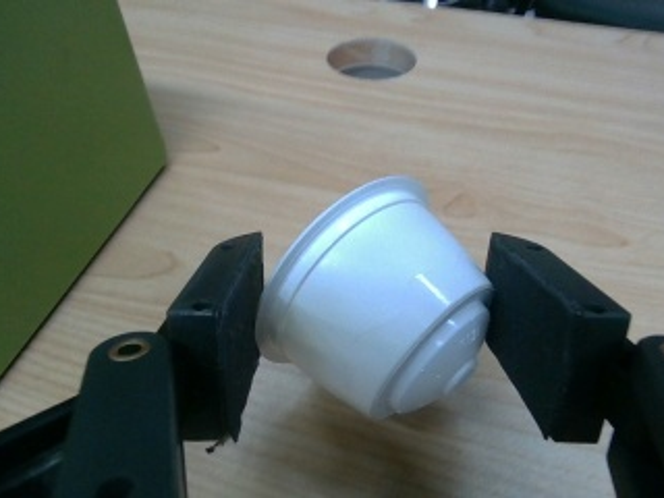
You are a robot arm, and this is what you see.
How far does the camera sit from the white capsule at pixel (382, 312)? [meters] Use a full sentence.
The z-distance from the camera to the white capsule at pixel (382, 312) is 0.077 m.
Could you tell me how far apart the white capsule at pixel (382, 312) and pixel (631, 264) really are? [meters] Use a full sentence.
The actual distance between the white capsule at pixel (382, 312) and pixel (631, 264) is close to 0.121 m.
What margin of depth does pixel (631, 264) have over pixel (57, 131)? [meters] Use a full sentence.
The range offset of pixel (631, 264) beyond pixel (57, 131) is 0.027 m.
